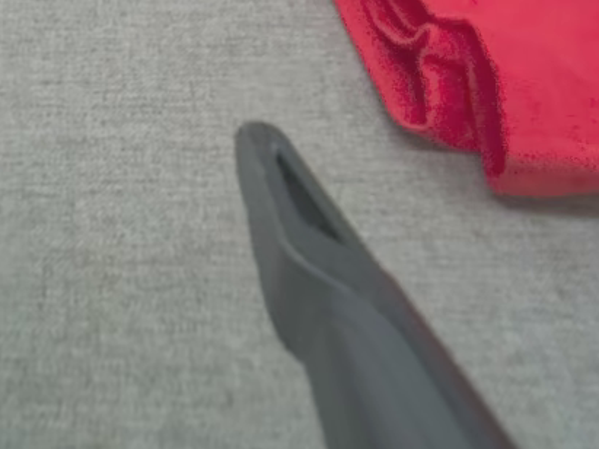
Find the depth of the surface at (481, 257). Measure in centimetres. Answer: The depth is 15.1 centimetres.
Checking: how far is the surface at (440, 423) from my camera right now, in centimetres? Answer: Roughly 7.0 centimetres from the viewpoint.
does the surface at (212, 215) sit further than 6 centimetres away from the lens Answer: yes
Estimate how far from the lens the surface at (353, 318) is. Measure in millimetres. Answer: It's 78 millimetres away.
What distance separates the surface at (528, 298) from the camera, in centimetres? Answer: The depth is 15.0 centimetres.
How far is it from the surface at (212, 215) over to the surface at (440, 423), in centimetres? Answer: Straight line: 8.0 centimetres.
